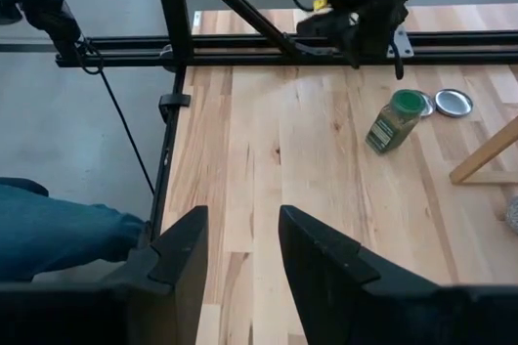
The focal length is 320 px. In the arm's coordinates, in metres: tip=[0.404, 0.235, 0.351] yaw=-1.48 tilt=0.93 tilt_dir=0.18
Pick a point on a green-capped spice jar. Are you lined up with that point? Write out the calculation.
Green-capped spice jar: pixel (397, 120)
Spot straight below the gripper: (257, 330)
Gap right in the image ≈ 0.216 m
Gap up in the image ≈ 0.257 m
Image right, in the arm's axes = (cos(yaw), sin(yaw)) = (cos(-1.48), sin(-1.48)) = (0.091, -0.996)
Image up, in the arm's axes = (-sin(yaw), cos(yaw)) = (0.996, 0.091)
Move = gap right × image right + gap up × image up = 0.216 × (0.091, -0.996) + 0.257 × (0.996, 0.091) = (0.276, -0.192) m
Goal = tip + move = (0.404, 0.235) + (0.276, -0.192) = (0.680, 0.043) m
Distance to move = √(0.276² + (-0.192)²) = 0.336 m
Lined up (within 0.02 m)? 0.336 ≥ 0.02, so no
